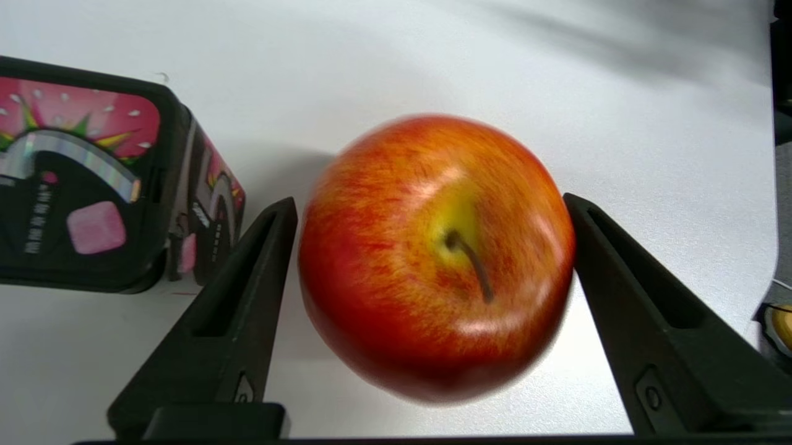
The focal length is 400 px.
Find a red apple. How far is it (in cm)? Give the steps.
Location: (434, 260)
Edge pixels: (401, 397), (470, 120)
Apparent size = √((470 - 401)² + (397 - 120)²) = 285 px
True size ≈ 7.1 cm
Depth = focal length × true size / apparent size = 400 × 7.1 / 285 = 10.0 cm
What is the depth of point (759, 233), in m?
0.196
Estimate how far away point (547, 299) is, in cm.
9.6
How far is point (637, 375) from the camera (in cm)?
8.1
